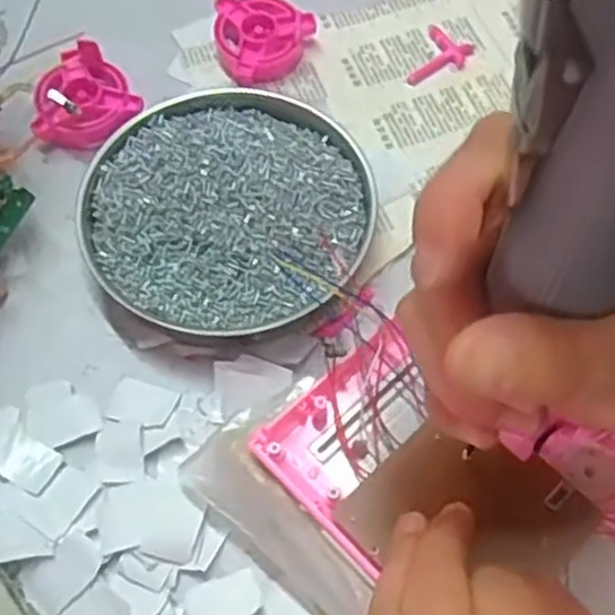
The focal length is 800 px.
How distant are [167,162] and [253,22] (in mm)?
106

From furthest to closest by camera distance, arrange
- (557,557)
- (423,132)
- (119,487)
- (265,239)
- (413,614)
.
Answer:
(423,132)
(265,239)
(119,487)
(557,557)
(413,614)

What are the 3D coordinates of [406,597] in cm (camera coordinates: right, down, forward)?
(3.1, 9.0, 24.7)

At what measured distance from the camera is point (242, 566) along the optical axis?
12.79 inches

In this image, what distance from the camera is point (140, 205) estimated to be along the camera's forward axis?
0.382 meters

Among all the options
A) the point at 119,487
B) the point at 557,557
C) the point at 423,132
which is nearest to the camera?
the point at 557,557

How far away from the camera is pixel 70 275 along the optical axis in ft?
1.267

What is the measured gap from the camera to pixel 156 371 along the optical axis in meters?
0.363

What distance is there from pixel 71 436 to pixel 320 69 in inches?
9.31

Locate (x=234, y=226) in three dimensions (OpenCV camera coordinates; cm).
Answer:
(-3.5, -3.9, 38.4)

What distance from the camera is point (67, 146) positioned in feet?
1.370

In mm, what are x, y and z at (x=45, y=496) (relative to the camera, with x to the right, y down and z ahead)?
(-108, 78, 330)

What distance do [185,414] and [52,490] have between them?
0.063 metres

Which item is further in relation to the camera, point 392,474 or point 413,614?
point 392,474

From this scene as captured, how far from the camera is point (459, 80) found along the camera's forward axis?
0.437m

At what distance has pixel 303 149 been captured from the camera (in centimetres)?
39.5

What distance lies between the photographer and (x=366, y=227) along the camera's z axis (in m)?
0.379

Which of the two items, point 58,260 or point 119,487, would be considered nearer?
point 119,487

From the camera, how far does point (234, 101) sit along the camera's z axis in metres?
0.411

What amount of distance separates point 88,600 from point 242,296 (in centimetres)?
14.6

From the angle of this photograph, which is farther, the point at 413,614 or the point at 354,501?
the point at 354,501

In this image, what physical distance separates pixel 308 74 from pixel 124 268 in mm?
155

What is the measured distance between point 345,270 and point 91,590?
0.575ft
